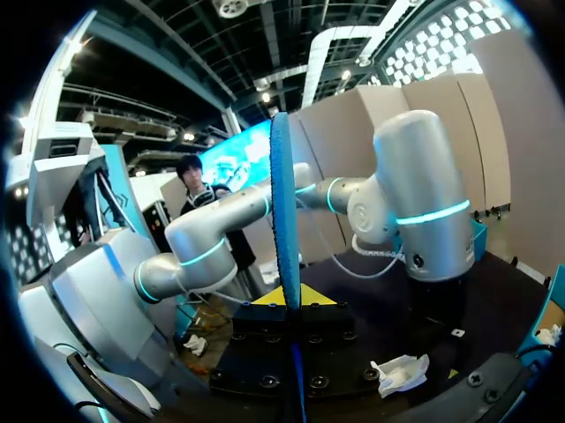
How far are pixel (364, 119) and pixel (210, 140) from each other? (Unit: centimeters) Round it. 582 cm
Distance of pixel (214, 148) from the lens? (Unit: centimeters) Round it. 165 cm
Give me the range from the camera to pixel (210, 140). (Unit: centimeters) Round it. 570 cm
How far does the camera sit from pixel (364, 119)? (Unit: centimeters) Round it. 151 cm
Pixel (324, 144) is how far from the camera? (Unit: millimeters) 1812 mm
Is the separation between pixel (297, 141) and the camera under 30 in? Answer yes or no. No
